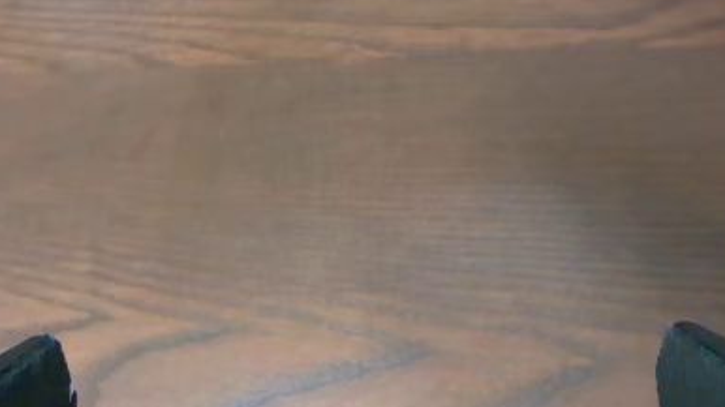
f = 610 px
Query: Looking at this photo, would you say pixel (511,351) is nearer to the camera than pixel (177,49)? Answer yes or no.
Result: yes
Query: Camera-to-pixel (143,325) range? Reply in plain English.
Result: I'd estimate 364 millimeters.
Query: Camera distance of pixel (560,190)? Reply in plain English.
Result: About 330 millimeters from the camera.
